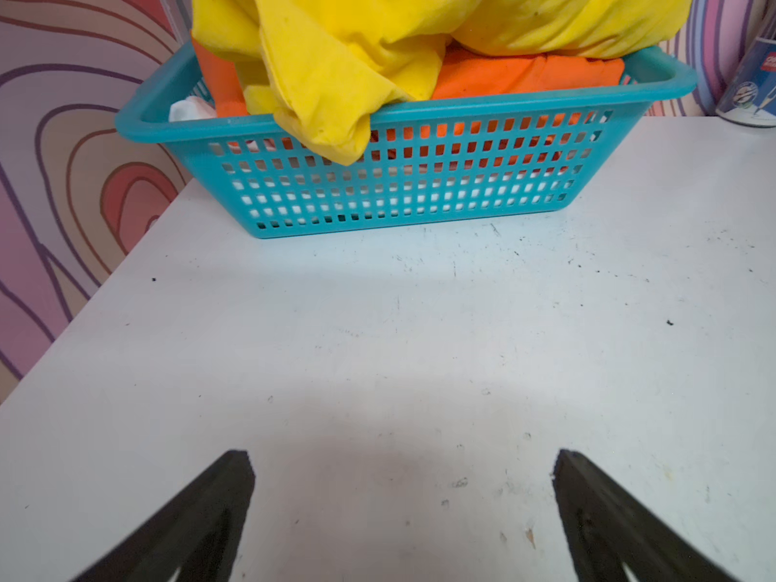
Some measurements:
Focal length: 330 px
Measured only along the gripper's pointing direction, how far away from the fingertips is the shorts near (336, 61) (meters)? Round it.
Roughly 0.11 meters ahead of the tips.
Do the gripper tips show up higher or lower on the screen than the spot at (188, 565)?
The gripper tips are higher in the image.
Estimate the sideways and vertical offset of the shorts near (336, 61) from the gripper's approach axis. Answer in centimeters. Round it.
The alignment correction needed for the shorts near (336, 61) in the tool frame is 3 centimeters to the left and 11 centimeters up.
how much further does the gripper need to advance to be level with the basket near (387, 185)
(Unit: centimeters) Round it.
Around 18 centimeters forward.
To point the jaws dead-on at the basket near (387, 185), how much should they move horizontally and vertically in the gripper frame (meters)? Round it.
The gripper should go 0.01 meters to the left and 0.04 meters up.
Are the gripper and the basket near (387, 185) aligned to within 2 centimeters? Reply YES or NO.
NO
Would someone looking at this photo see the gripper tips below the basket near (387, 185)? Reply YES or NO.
YES.
